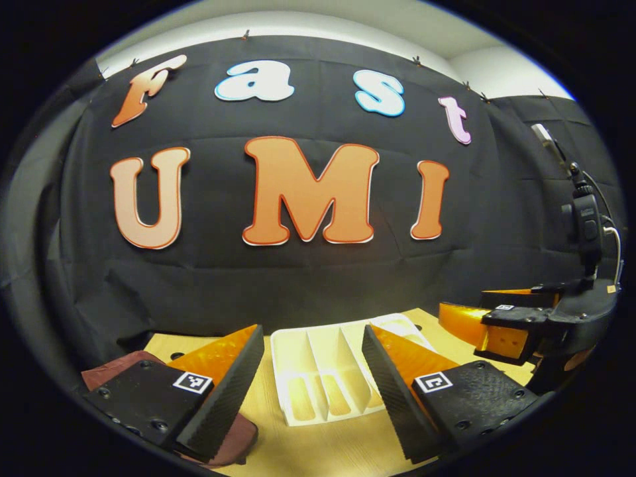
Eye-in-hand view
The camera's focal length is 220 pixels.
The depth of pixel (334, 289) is 661 mm.
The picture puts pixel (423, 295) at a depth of 760 mm.
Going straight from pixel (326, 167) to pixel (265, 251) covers 303 mm.
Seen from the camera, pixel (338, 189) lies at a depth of 552 mm.
